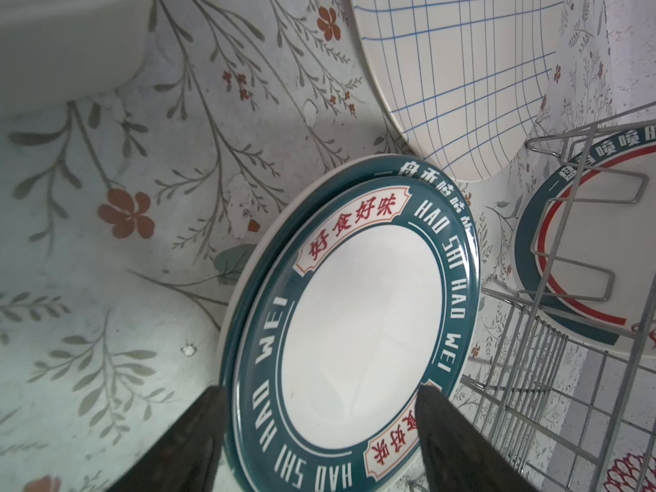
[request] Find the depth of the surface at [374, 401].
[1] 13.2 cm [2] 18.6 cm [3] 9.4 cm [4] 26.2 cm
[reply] [2] 18.6 cm
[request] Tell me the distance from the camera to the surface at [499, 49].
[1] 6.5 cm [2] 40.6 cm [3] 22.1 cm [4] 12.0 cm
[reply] [3] 22.1 cm
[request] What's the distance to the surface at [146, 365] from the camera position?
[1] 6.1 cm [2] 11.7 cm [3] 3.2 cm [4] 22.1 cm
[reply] [2] 11.7 cm
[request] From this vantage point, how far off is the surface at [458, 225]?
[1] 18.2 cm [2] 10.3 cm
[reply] [1] 18.2 cm
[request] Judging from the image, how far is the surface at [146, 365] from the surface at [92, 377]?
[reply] 1.8 cm
